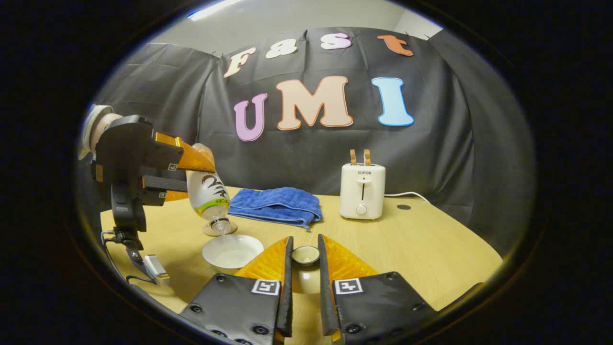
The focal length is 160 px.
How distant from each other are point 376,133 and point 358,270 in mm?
716

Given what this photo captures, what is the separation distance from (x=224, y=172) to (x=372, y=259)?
106.9cm

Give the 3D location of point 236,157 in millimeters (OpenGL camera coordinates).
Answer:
(-477, 142, -942)

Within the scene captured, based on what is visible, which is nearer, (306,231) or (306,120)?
(306,231)

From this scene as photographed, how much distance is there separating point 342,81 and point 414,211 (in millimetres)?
783

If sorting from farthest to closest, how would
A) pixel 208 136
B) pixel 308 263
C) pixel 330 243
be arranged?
pixel 208 136 → pixel 330 243 → pixel 308 263

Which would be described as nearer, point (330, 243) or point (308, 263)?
point (308, 263)

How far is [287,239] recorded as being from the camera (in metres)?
0.136

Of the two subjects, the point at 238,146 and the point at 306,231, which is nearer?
the point at 306,231

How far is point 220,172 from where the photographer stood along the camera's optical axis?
100.6 cm

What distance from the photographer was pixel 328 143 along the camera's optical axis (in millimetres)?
748

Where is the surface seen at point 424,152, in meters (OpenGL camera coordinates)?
(0.538, 0.124, -0.552)

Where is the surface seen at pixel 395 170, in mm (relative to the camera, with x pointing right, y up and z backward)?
(409, 28, -629)

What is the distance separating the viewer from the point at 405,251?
0.237m

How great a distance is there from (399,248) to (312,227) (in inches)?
9.31

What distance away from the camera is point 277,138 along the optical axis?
830 mm

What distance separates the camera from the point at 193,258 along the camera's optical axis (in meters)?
0.194

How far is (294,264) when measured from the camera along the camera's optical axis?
107 mm

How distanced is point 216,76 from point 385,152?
1.502m

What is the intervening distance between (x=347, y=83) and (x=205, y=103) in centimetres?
114.5

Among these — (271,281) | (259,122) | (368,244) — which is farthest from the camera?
(259,122)

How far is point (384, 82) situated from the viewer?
574mm

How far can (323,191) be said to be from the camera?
79.7 centimetres
